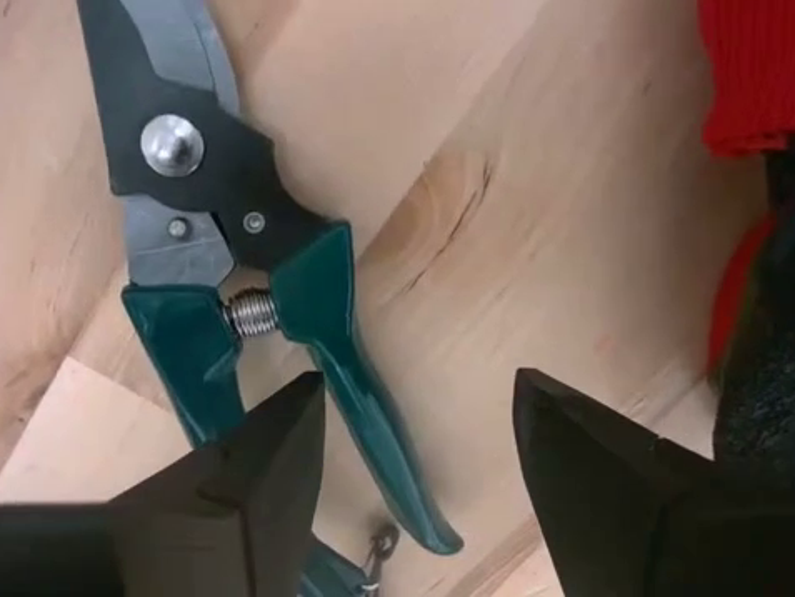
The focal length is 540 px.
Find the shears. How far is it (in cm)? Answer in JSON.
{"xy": [235, 314], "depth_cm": 11.5}
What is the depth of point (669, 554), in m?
0.060
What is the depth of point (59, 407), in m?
0.141
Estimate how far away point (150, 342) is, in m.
0.112
